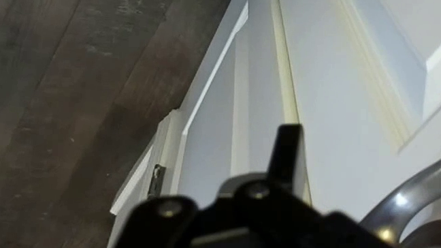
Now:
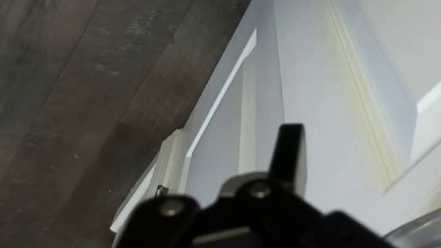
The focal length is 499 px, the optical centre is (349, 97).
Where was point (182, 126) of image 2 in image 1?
[178, 106]
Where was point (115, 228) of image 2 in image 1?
[115, 211]
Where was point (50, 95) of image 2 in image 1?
[43, 79]
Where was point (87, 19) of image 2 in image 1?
out of view
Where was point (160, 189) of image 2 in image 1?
[157, 168]
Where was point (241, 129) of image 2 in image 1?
[234, 101]
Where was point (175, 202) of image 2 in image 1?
on the gripper
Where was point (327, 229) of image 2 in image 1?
on the gripper
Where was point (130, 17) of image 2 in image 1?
out of view
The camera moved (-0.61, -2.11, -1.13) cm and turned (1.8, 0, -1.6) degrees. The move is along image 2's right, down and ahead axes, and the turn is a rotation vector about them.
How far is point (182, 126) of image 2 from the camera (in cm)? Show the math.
In image 1: (178, 106)
Lens distortion: small
Without the rotation = (178, 106) rotated by (-1.8, 0, 1.6) degrees = (177, 117)
Shift in y = 117 - 126 = -9 px, too small to triangulate
Estimated depth: about 119.8 cm
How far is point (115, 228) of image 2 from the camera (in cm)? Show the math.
In image 1: (115, 211)
Lens distortion: small
Without the rotation = (115, 211) rotated by (-1.8, 0, 1.6) degrees = (110, 221)
Shift in y = 221 - 228 = -7 px, too small to triangulate
Estimated depth: about 126.3 cm
